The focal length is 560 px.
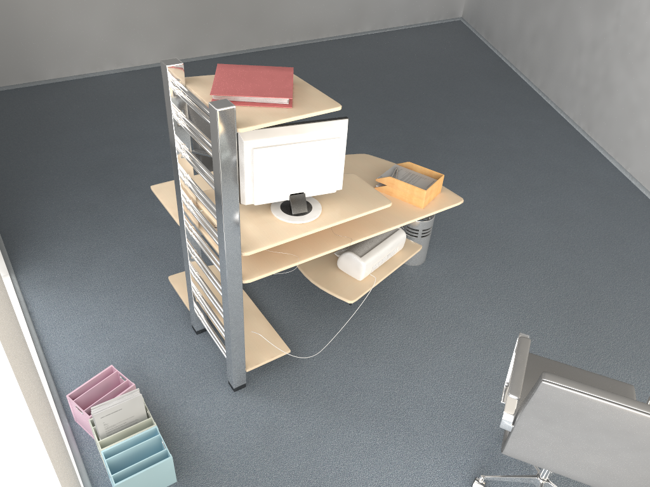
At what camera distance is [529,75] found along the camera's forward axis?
6745mm

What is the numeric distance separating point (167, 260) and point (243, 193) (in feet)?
4.49

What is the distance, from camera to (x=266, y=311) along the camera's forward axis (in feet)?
11.2

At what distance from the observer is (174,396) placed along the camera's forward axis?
2872 mm

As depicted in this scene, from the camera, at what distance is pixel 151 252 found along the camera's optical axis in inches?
149

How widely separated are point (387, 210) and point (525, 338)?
3.51 ft

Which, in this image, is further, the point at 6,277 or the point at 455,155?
the point at 455,155

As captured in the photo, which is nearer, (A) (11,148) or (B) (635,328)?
(B) (635,328)

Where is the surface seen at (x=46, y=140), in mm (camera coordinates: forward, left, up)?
(4914, 2430, 900)

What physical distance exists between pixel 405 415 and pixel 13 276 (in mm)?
2502

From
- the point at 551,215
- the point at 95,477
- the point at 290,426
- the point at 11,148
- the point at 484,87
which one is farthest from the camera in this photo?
the point at 484,87

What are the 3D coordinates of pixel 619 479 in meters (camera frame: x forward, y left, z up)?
(1.99, -1.04, -0.84)

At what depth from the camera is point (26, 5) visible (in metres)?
5.42

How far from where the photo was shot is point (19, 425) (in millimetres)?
504

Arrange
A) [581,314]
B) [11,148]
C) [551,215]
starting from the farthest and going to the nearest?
[11,148] > [551,215] > [581,314]

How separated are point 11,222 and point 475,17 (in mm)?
6932

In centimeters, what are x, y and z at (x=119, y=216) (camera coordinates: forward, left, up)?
(408, 149, 20)

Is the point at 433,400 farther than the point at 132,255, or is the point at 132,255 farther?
the point at 132,255

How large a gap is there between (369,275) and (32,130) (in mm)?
3586

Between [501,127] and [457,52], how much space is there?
2.22 meters

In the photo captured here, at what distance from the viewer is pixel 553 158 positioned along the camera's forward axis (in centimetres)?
521

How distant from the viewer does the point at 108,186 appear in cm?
440

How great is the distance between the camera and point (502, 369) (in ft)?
10.3
